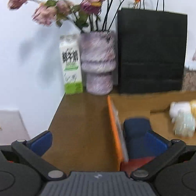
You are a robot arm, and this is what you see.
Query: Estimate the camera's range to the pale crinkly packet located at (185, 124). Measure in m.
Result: 0.311 meters
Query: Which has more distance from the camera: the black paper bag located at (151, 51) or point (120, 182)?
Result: the black paper bag located at (151, 51)
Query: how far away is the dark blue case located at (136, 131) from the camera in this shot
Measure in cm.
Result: 32.9 centimeters
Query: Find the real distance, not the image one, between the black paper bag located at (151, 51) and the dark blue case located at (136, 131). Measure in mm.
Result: 310 millimeters
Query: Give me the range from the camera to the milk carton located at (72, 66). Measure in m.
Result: 0.540 meters
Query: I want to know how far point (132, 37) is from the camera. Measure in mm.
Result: 465 millimeters
